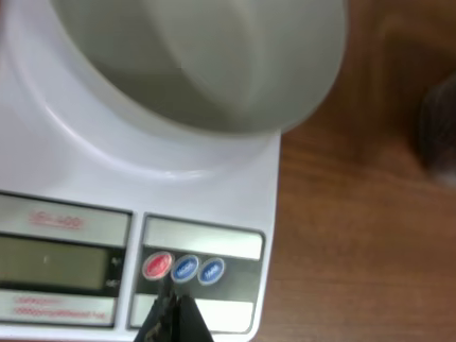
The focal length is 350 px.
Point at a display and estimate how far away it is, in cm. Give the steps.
Pixel: (19, 260)
Opposite edges: (40, 283), (45, 241)
Span in pixels = √((45 - 40)² + (283 - 241)²) = 42 px
Actual span ≈ 1.9 cm
Distance from the camera = focal length × actual span / span in pixels = 350 × 1.9 / 42 = 15.8 cm
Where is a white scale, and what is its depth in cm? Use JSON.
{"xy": [111, 198], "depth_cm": 16.2}
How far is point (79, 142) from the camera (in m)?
0.151
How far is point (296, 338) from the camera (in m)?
0.212
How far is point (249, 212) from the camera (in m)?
0.186
